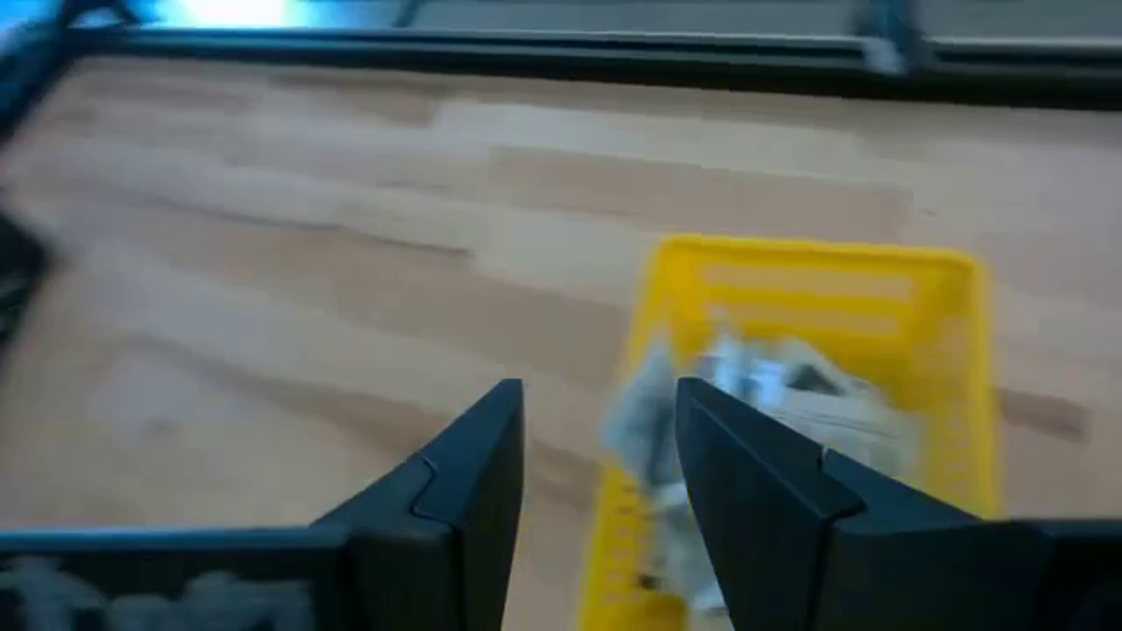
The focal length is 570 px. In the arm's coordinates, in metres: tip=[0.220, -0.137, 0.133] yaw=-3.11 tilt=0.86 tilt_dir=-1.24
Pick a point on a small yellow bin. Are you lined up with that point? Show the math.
Small yellow bin: pixel (886, 304)
Where the gripper would land, going straight down: (699, 505)
Gap right in the picture ≈ 0.080 m
Gap up in the picture ≈ 0.069 m
Picture right, in the arm's axes = (cos(yaw), sin(yaw)) = (cos(-3.11), sin(-3.11)) = (-1.000, -0.032)
Picture up, in the arm's axes = (-sin(yaw), cos(yaw)) = (0.032, -1.000)
Move = gap right · picture right + gap up · picture up = 0.080 · (-1.000, -0.032) + 0.069 · (0.032, -1.000) = (-0.078, -0.072) m
Target = tip + move = (0.220, -0.137) + (-0.078, -0.072) = (0.142, -0.209) m
Distance to move = √((-0.078)² + (-0.072)²) = 0.106 m
Lined up (within 0.02 m)? 0.106 ≥ 0.02, so no
